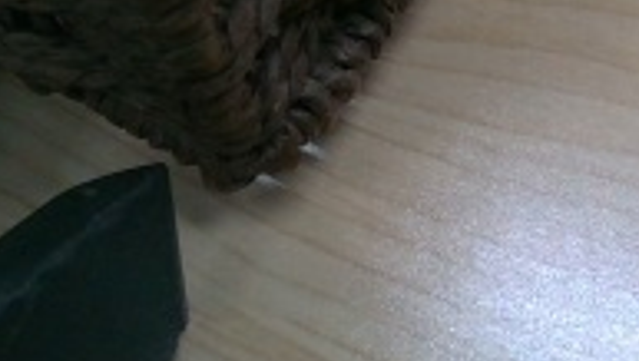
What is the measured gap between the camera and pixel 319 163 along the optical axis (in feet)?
0.360

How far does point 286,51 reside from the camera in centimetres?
8.3

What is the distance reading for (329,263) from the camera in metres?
0.104

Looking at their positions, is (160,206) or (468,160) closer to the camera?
(160,206)

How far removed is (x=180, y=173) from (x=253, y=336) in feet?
0.084

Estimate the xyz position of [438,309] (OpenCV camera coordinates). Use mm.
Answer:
(16, 18, 98)

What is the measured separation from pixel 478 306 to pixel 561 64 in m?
0.041

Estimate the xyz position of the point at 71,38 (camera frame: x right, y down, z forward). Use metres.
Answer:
(-0.025, -0.015, 0.080)

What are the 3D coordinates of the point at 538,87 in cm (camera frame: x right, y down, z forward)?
(3.4, -1.4, 10.8)

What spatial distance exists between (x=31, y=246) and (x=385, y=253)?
46 millimetres

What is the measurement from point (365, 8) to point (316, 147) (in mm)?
26

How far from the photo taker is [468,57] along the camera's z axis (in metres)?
0.112

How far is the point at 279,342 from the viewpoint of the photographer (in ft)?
0.330

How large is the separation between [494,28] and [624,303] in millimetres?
48

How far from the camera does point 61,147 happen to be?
0.119 meters

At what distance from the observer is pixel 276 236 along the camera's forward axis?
0.349ft

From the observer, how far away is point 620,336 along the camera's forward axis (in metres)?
0.092

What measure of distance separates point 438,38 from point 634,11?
33mm

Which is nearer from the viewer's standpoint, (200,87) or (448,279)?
(200,87)

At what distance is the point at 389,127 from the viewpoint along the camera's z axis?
110 millimetres
